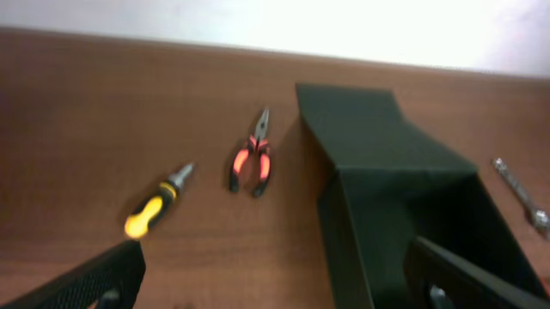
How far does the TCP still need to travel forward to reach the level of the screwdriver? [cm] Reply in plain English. 17.8 cm more.
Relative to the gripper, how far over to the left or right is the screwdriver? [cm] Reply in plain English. 13.8 cm to the left, roughly.
